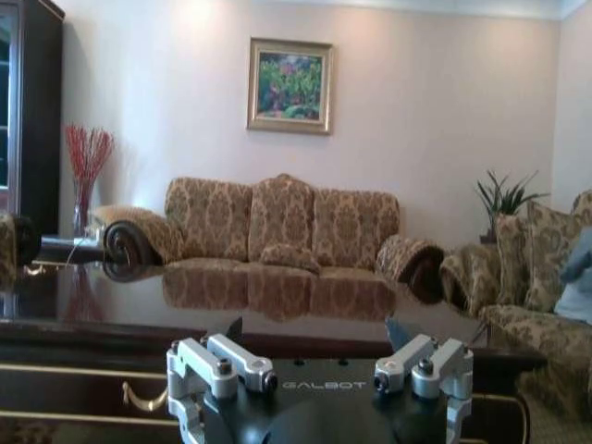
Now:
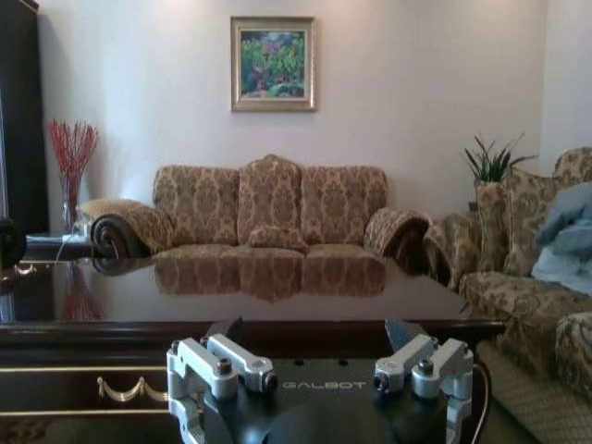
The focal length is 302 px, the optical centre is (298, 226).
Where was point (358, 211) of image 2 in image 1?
[370, 236]
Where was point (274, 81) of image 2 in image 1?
[290, 103]
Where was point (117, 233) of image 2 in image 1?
[131, 240]
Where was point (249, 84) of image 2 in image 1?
[265, 104]
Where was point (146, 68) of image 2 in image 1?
[165, 81]
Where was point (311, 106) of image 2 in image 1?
[325, 130]
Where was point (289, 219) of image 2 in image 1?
[300, 239]
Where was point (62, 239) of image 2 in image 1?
[73, 242]
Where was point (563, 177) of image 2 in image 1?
[583, 215]
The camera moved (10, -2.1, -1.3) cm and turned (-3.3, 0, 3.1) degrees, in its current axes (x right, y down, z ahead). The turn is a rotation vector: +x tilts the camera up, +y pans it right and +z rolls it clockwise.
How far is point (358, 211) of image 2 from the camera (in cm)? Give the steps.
In image 1: (370, 236)
Lens distortion: small
Without the rotation = (370, 236) rotated by (3.3, 0, -3.1) degrees = (370, 215)
Parallax in x = 370 - 358 = 12 px
Pixels from centre = 370 - 298 = 72 px
Depth = (focal length * move right - pixels from centre * move ahead) / parallax = (302 * 10 - 72 * (-1.3)) / 12 = (3020 - (-93.6)) / 12 = 3113.6 / 12 = 259.5 cm
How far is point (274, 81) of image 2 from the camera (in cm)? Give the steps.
In image 1: (290, 103)
Lens distortion: small, but non-square pixels can throw off triangulation
Depth: about 286.5 cm
